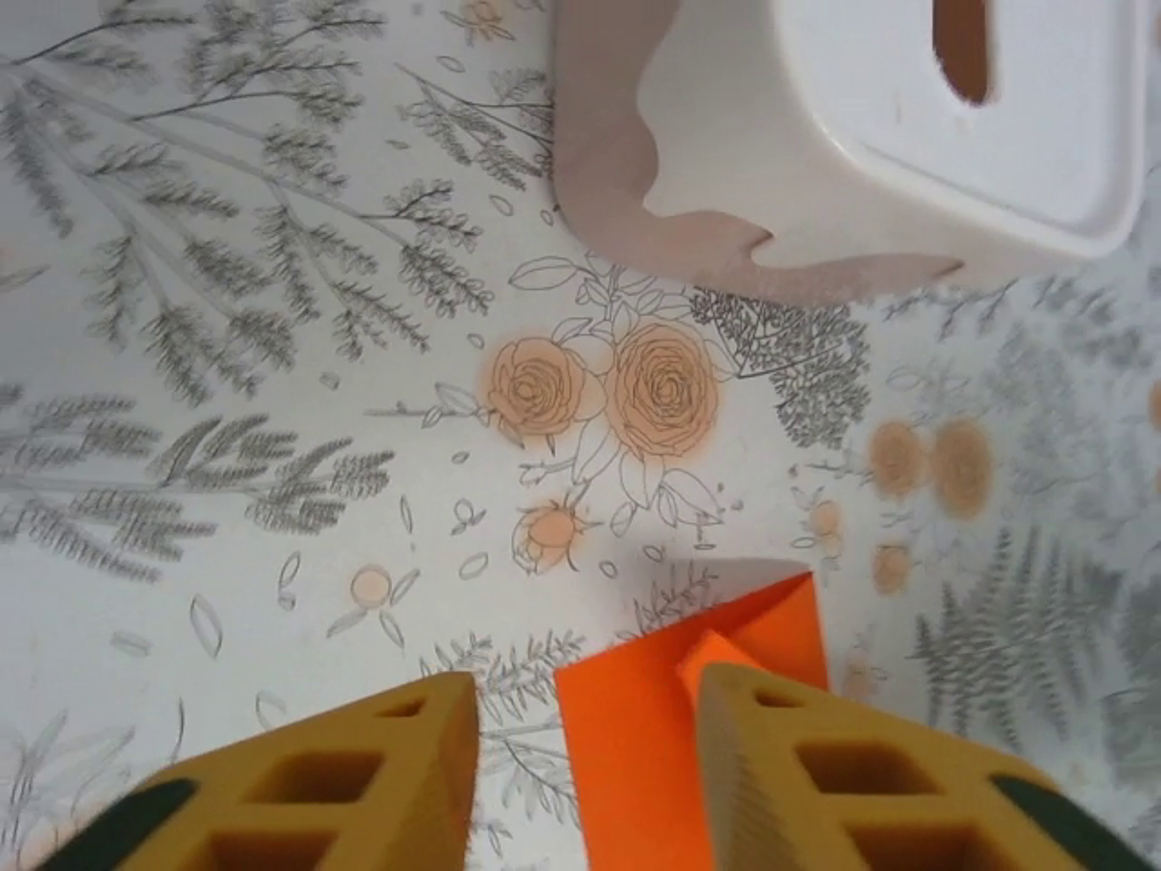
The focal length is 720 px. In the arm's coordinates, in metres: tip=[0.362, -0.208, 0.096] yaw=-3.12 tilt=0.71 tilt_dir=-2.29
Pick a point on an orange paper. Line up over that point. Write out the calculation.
Orange paper: at (626, 708)
Going straight down, the gripper lands at: (401, 603)
Offset right in the picture ≈ 0.063 m
Offset up in the picture ≈ -0.036 m
Picture right, in the arm's axes = (cos(yaw), sin(yaw)) = (cos(-3.12), sin(-3.12)) = (-1.000, -0.022)
Picture up, in the arm's axes = (-sin(yaw), cos(yaw)) = (0.022, -1.000)
Move = offset right × picture right + offset up × picture up = 0.063 × (-1.000, -0.022) + (-0.036) × (0.022, -1.000) = (-0.064, 0.035) m
Target = tip + move = (0.362, -0.208) + (-0.064, 0.035) = (0.298, -0.173) m
Distance to move = √((-0.064)² + 0.035²) = 0.073 m
Lined up before moving (within 0.02 m)? 0.073 ≥ 0.02, so no
